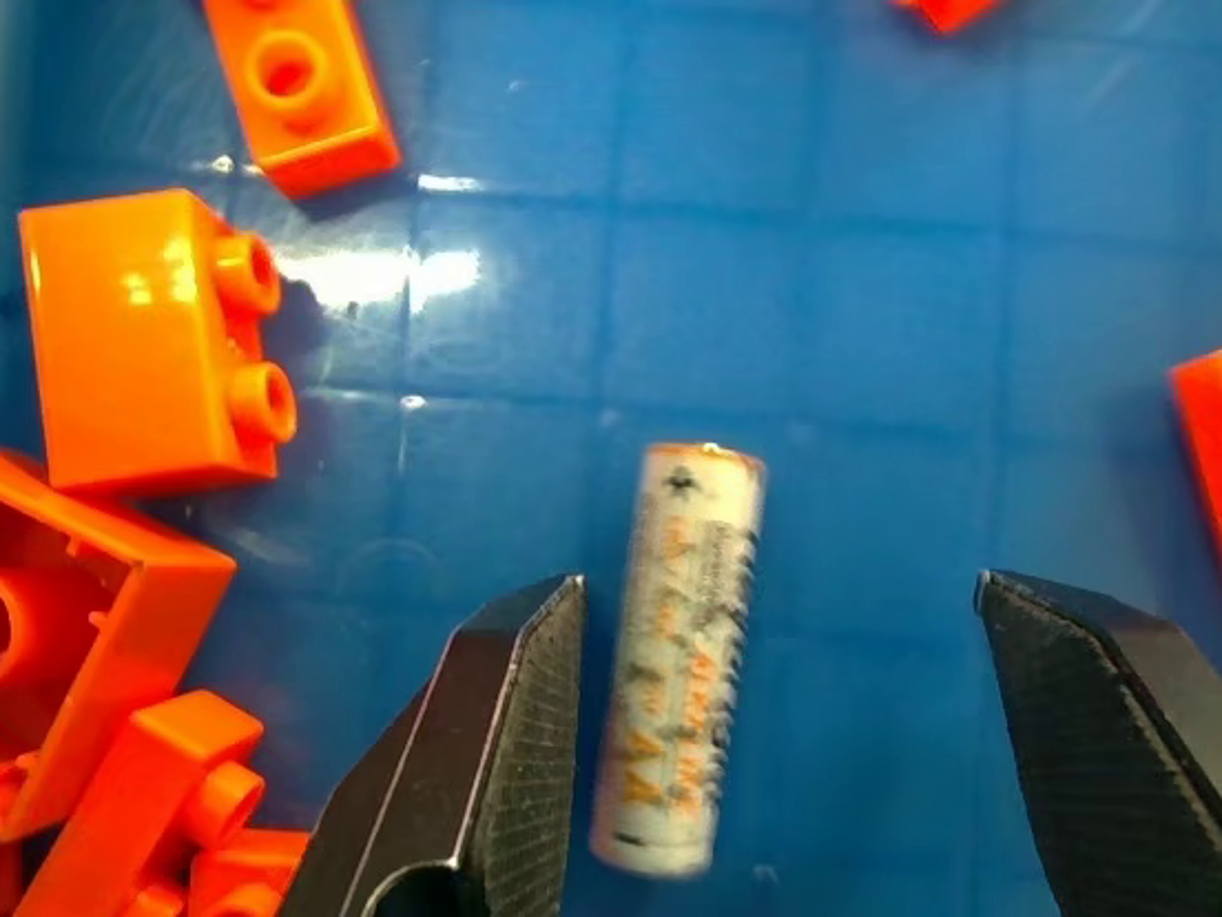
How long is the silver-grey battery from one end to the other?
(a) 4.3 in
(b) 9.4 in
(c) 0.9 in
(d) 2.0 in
(d) 2.0 in
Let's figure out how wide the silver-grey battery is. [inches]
0.6 in
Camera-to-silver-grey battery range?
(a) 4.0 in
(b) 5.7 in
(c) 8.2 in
(a) 4.0 in
